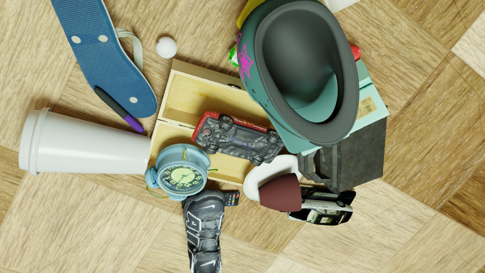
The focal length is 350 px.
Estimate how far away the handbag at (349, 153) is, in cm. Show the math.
Edge pixels: (299, 171), (385, 134)
True size across the line of sight ~ 21.2 cm
Apparent size = sqrt((385 - 299)**2 + (171 - 134)**2) = 94 px
Distance from the camera = focal length * true size / apparent size = 350 * 21.2 / 94 = 78.9 cm
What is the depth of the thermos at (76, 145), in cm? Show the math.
Edge pixels: (19, 143), (150, 142)
True size across the line of sight ~ 26.1 cm
Apparent size = sqrt((150 - 19)**2 + (143 - 142)**2) = 131 px
Distance from the camera = focal length * true size / apparent size = 350 * 26.1 / 131 = 69.7 cm
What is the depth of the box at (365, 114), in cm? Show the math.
Edge pixels: (300, 153), (387, 108)
True size across the line of sight ~ 19.5 cm
Apparent size = sqrt((387 - 300)**2 + (153 - 108)**2) = 98 px
Distance from the camera = focal length * true size / apparent size = 350 * 19.5 / 98 = 69.6 cm
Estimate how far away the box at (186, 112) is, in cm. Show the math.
Edge pixels: (163, 97), (272, 127)
True size across the line of sight ~ 24.2 cm
Apparent size = sqrt((272 - 163)**2 + (127 - 97)**2) = 113 px
Distance from the camera = focal length * true size / apparent size = 350 * 24.2 / 113 = 75.0 cm
